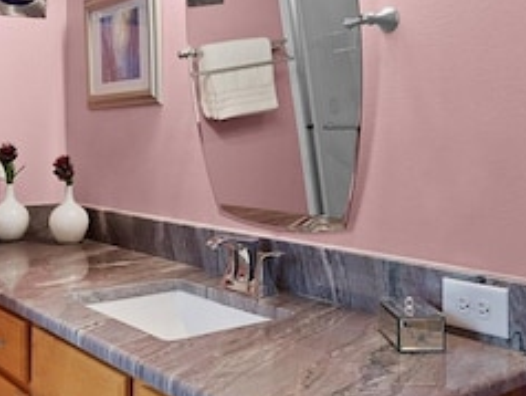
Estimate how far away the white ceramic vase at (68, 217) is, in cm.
241.2
